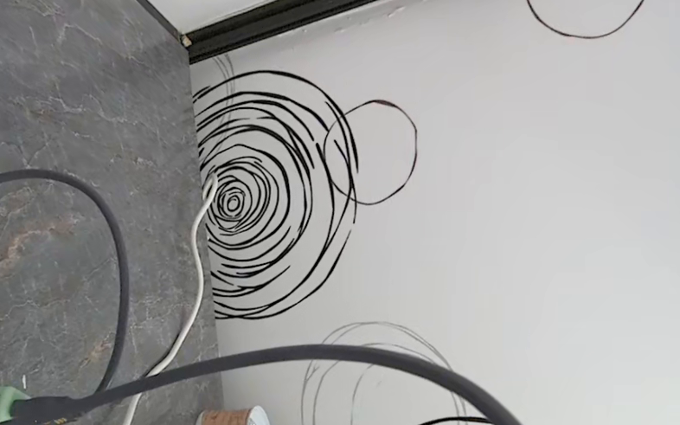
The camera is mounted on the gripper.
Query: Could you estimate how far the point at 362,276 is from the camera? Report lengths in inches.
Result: Roughly 28.7 inches.
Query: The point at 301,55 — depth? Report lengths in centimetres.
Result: Estimated at 79.7 centimetres.
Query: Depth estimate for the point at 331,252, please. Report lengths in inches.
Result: It's 29.2 inches away.
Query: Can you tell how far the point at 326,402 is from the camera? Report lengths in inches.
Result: 27.9 inches or so.
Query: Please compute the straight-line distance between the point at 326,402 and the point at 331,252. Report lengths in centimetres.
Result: roughly 17.4 centimetres
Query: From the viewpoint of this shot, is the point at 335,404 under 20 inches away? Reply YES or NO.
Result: NO
